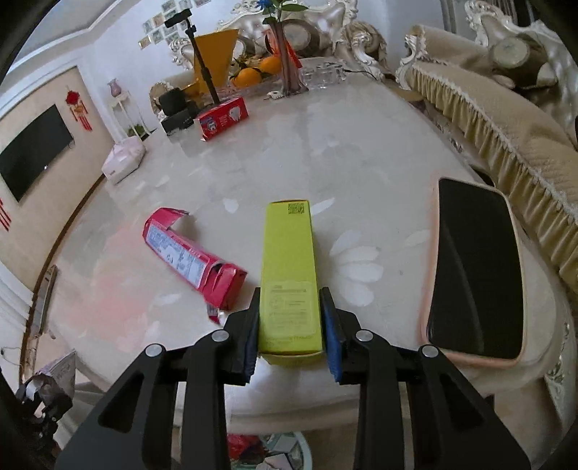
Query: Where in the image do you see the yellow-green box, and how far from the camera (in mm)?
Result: 289,260, 117 mm
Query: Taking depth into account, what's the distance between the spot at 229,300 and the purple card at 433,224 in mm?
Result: No purple card in this image.
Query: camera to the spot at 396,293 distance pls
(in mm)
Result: 120 mm.
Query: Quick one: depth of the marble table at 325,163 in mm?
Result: 221 mm.
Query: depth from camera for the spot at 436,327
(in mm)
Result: 88 mm.
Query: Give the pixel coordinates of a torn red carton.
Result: 192,257
